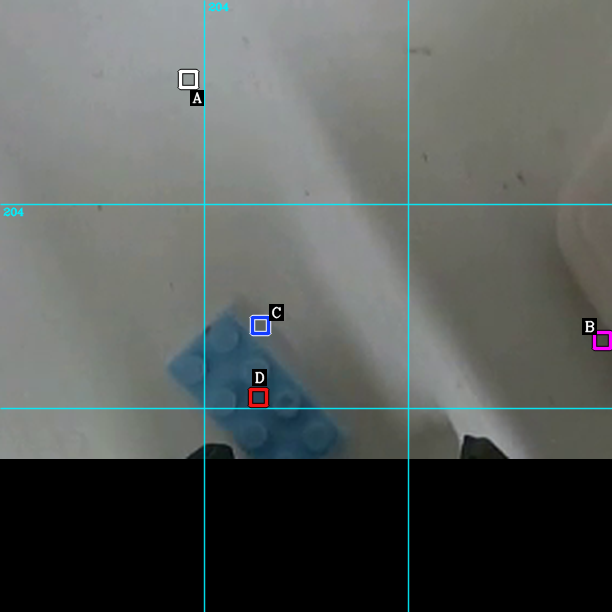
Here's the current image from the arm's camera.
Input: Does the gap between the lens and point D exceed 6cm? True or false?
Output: True
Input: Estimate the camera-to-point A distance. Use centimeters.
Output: 16.0cm
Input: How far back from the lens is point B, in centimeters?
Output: 15.0cm
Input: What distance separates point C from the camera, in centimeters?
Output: 15.4cm
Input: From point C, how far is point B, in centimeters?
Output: 6.1cm
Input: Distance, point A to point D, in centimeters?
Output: 5.8cm
